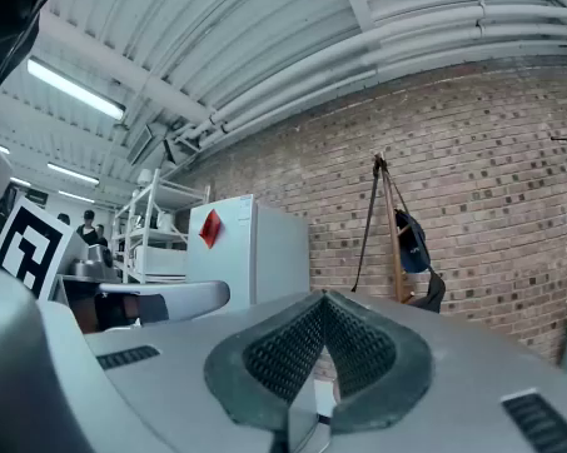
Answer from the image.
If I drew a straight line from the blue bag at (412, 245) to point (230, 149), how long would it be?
2079 millimeters.
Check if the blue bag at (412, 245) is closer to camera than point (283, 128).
Yep.
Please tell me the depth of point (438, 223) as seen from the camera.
816 millimeters.
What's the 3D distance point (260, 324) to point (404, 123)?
1382 millimeters.
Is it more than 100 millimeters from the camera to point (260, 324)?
Nope.
